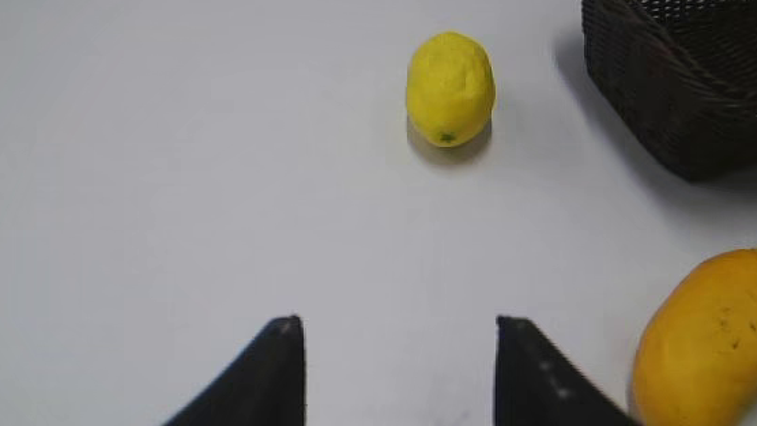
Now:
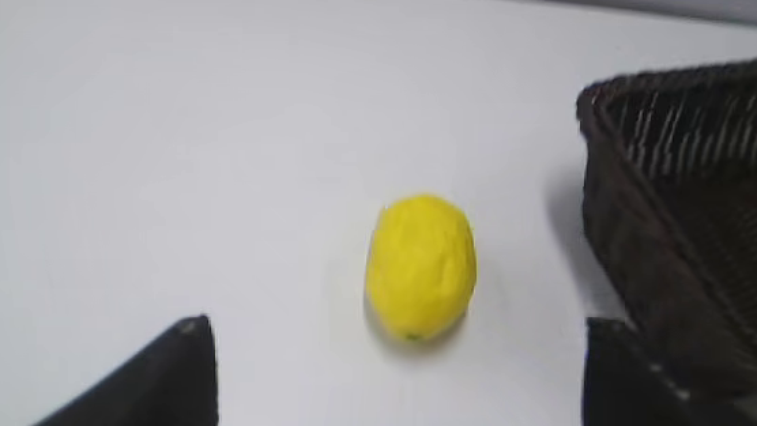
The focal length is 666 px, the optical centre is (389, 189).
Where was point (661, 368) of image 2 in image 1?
on the gripper
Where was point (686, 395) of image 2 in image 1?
on the gripper
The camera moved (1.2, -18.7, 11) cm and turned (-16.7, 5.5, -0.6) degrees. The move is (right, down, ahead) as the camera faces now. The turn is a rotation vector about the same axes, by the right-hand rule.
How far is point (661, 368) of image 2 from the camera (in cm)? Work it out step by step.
Same point in image 1: it moves with the camera, so can't triangulate
Estimated depth ≈ 9.8 cm
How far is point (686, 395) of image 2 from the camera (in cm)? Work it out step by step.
Same point in image 1: it moves with the camera, so can't triangulate
Estimated depth ≈ 9.0 cm
